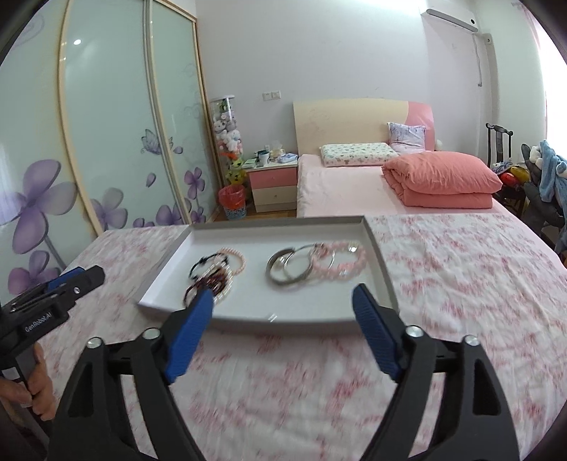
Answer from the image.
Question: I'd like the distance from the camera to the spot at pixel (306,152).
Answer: 206 centimetres

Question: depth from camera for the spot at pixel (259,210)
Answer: 213 centimetres

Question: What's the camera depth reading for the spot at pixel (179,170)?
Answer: 154 centimetres

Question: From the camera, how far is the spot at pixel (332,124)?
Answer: 190 centimetres

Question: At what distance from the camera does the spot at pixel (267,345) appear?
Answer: 21 centimetres

